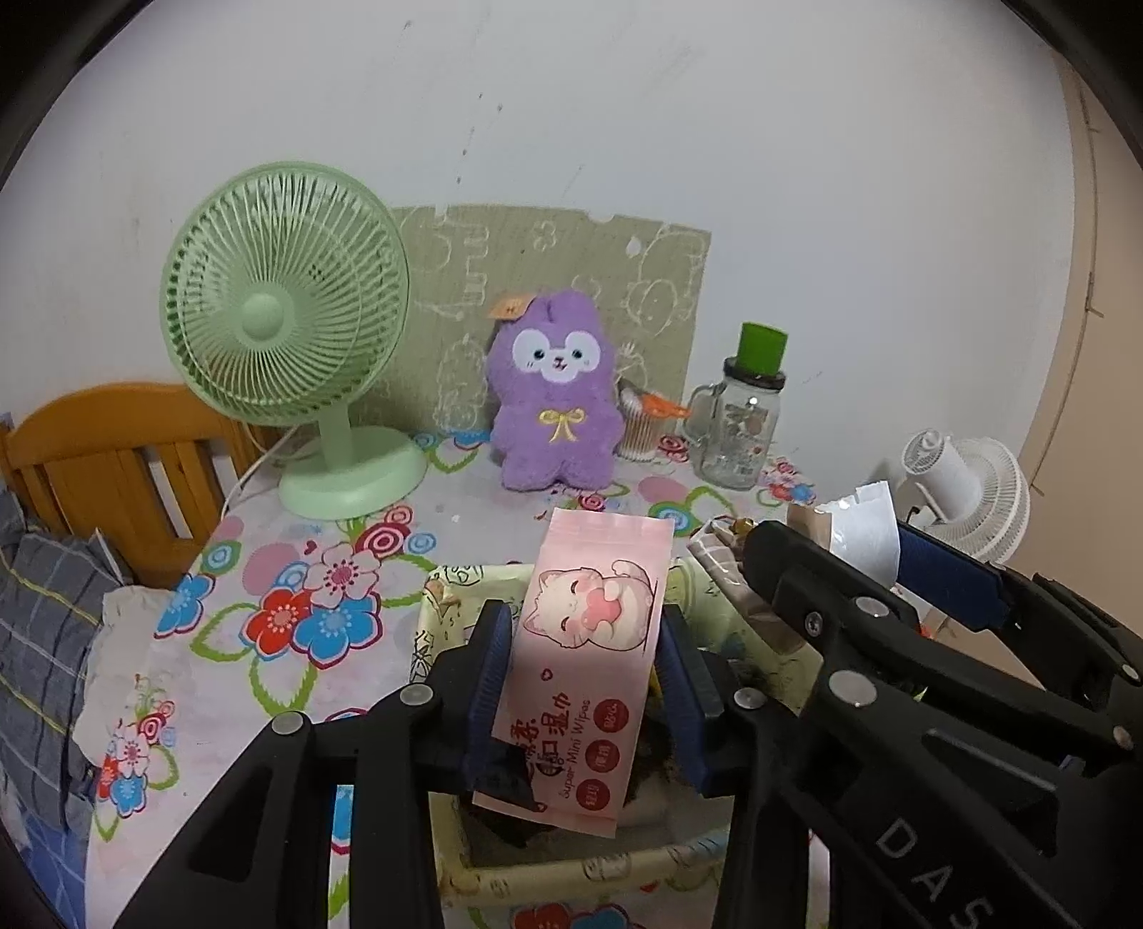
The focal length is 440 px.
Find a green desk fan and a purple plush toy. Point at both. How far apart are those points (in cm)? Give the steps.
Green desk fan: pixel (285, 322), depth ≈ 23.9 cm
Purple plush toy: pixel (556, 401), depth ≈ 42.3 cm
Gap across the image ≈ 18.5 cm
Depth gap = 42.3 - 23.9 = 18.4 cm
Distance = √(gap across the image² + depth gap²) = √(18.5² + 18.4²) = 26.1 cm
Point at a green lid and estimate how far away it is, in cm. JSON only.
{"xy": [762, 349], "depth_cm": 40.9}
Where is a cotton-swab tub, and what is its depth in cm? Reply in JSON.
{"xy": [639, 429], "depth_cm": 50.0}
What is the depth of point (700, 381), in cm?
56.6
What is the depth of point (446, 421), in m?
0.546
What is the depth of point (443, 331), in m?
0.480
